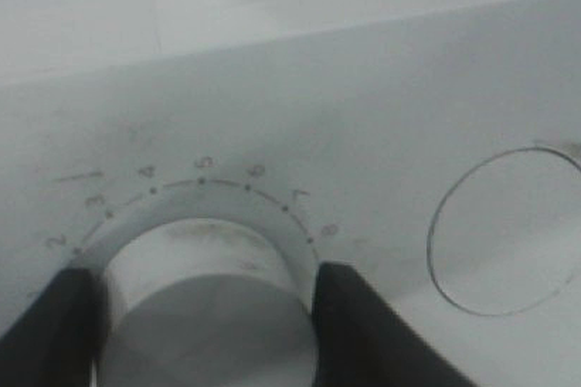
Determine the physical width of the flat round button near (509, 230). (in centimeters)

3.6

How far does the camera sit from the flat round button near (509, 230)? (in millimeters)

136

